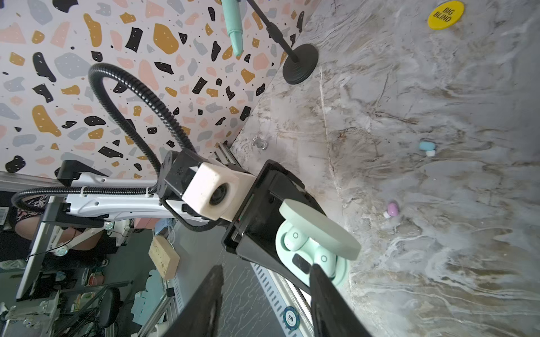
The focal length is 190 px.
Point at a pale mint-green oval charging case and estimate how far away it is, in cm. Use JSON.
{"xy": [327, 234], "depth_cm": 11.9}
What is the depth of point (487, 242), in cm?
26.2
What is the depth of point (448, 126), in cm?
31.8
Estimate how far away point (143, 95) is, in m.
0.148
